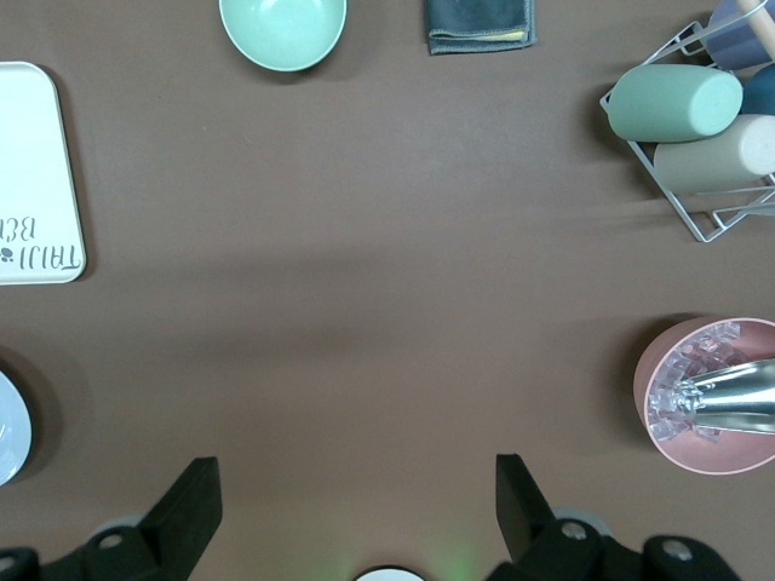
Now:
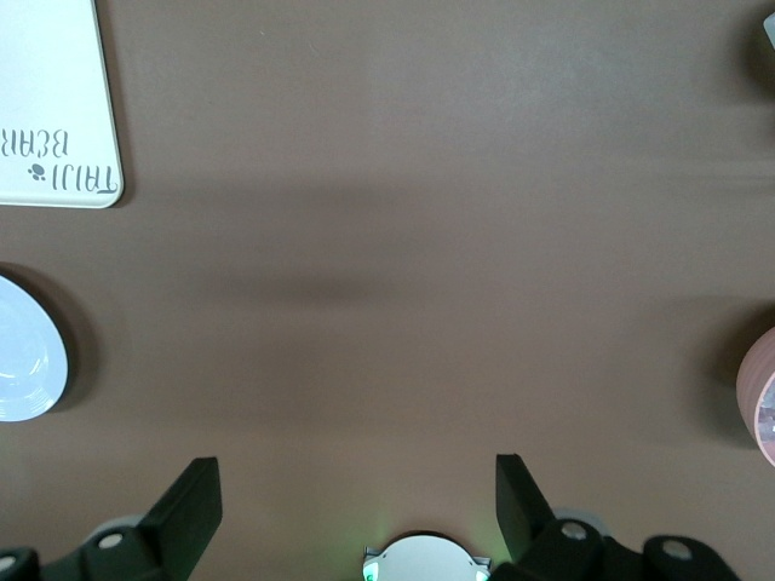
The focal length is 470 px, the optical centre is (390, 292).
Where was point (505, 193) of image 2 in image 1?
[419, 244]
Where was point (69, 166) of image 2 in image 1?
[36, 247]
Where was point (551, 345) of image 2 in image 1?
[476, 373]
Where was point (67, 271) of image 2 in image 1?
[32, 342]
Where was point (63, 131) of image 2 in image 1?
[31, 217]
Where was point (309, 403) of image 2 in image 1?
[265, 448]
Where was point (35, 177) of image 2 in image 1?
[4, 259]
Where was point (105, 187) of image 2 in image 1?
[69, 263]
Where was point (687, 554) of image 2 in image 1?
on the gripper
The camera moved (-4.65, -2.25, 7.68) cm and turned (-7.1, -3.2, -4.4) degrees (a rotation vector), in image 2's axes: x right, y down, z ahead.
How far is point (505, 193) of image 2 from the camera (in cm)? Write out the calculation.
In image 1: (419, 244)
Lens distortion: small
With the camera's turn undone = (419, 244) rotated by (7.1, 3.2, 4.4) degrees = (452, 187)
Parallax in x = 452 - 505 = -53 px
Pixels from centre = 452 - 390 = 62 px
Depth = (focal length · move right - pixels from centre · move ahead) / parallax = (470 · (-4.65) - 62 · 7.68) / (-53) = (-2185.5 - 476.16) / (-53) = -2661.66 / (-53) = 50.2 cm
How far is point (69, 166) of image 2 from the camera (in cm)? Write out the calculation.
In image 1: (36, 247)
Lens distortion: small
With the camera's turn undone = (36, 247) rotated by (7.1, 3.2, 4.4) degrees = (75, 164)
Parallax in x = 75 - 69 = 6 px, too small to triangulate
Estimated depth ≈ 54.2 cm
